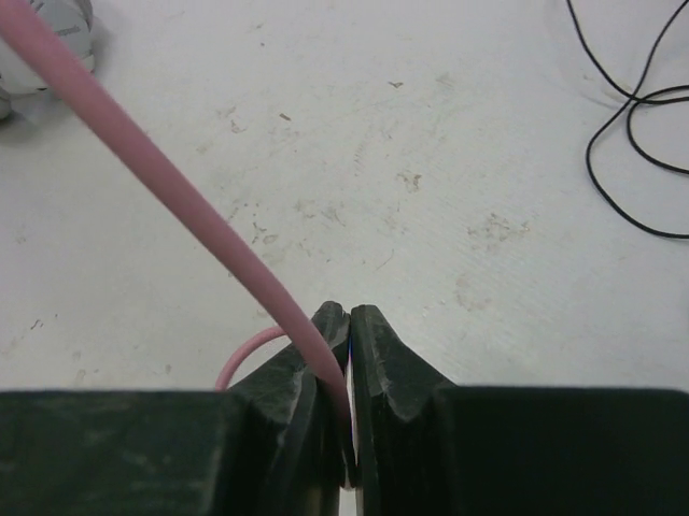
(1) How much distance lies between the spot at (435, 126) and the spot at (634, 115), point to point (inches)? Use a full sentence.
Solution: In the real scene, the spot at (435, 126) and the spot at (634, 115) are separated by 5.3 in, point to point.
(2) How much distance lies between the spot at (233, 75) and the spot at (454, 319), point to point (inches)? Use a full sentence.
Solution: In the real scene, the spot at (233, 75) and the spot at (454, 319) are separated by 11.5 in, point to point.
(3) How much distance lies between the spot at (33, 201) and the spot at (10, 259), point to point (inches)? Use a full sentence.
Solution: In the real scene, the spot at (33, 201) and the spot at (10, 259) are separated by 2.1 in, point to point.
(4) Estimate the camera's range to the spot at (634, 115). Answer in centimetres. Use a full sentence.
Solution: The range from the camera to the spot at (634, 115) is 31.1 cm.
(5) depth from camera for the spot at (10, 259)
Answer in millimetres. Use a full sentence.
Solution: The spot at (10, 259) is at a depth of 370 mm.
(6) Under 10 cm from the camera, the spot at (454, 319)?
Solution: no
